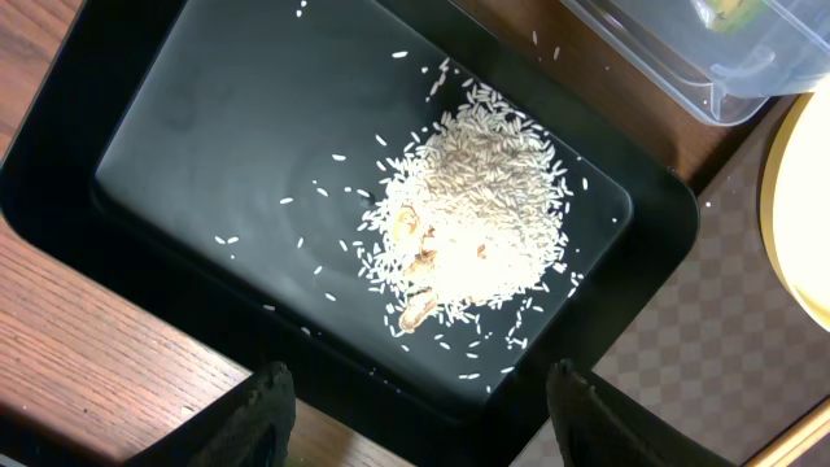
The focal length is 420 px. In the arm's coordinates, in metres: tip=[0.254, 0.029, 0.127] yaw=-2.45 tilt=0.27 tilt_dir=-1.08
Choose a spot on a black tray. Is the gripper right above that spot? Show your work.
Black tray: pixel (474, 427)
Where the gripper would land: (403, 250)
Offset right in the image ≈ 0.041 m
Offset up in the image ≈ -0.107 m
Image right, in the arm's axes = (cos(yaw), sin(yaw)) = (cos(-2.45), sin(-2.45)) = (-0.770, -0.638)
Image up, in the arm's axes = (-sin(yaw), cos(yaw)) = (0.638, -0.770)
Move = offset right · image right + offset up · image up = 0.041 · (-0.770, -0.638) + (-0.107) · (0.638, -0.770) = (-0.100, 0.056) m
New position = tip + move = (0.254, 0.029) + (-0.100, 0.056) = (0.154, 0.085) m
Length of the move = √((-0.100)² + 0.056²) = 0.115 m
Lined up (within 0.02 m)? 0.115 ≥ 0.02, so no
